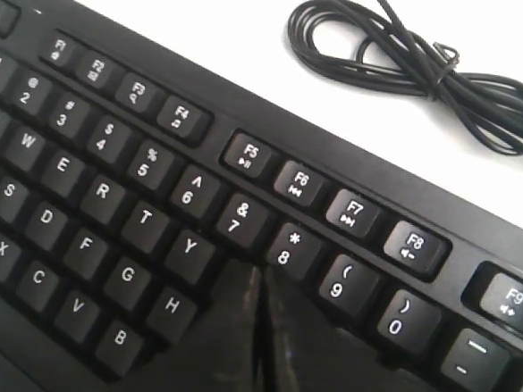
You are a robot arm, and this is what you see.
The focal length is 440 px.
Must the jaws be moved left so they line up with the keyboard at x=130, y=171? yes
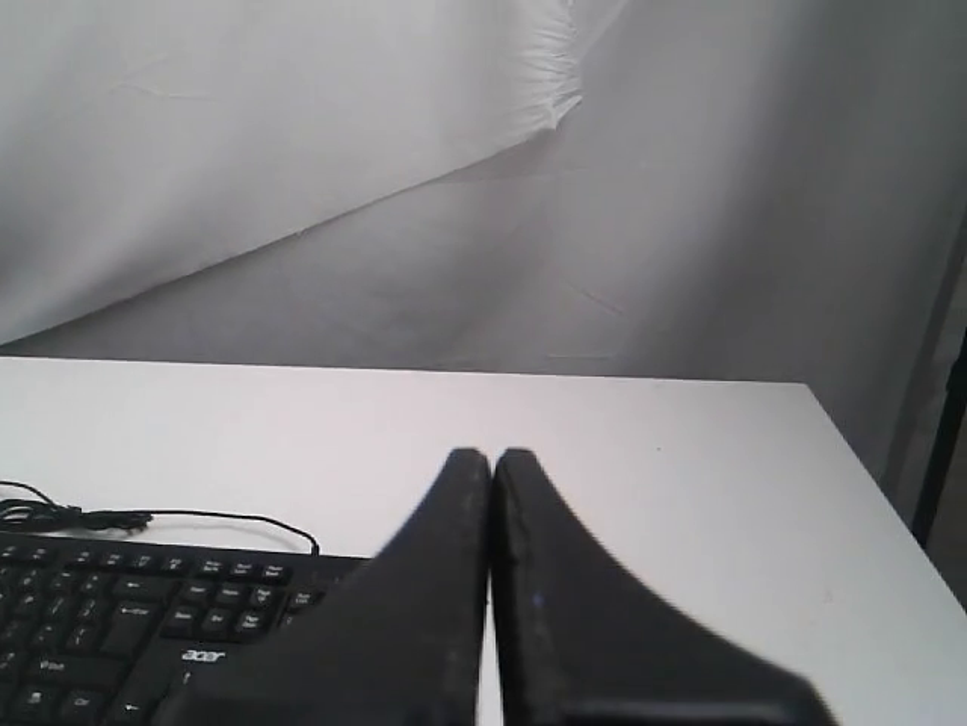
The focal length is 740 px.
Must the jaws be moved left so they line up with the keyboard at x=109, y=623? yes
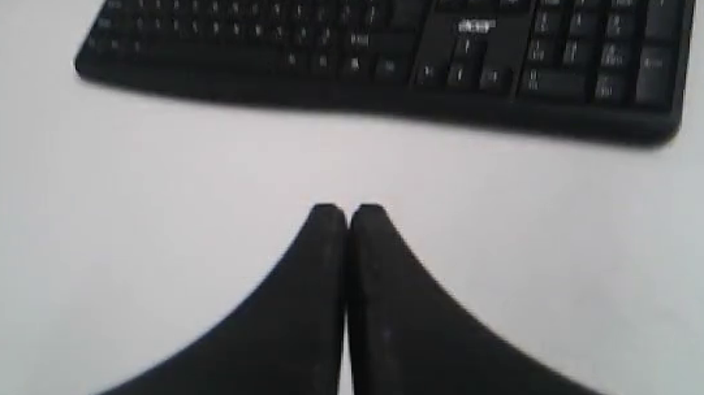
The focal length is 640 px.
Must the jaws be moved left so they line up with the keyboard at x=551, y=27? no
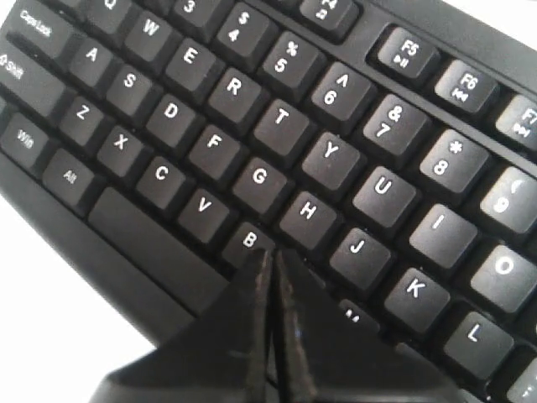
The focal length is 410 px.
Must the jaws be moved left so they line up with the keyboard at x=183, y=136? yes
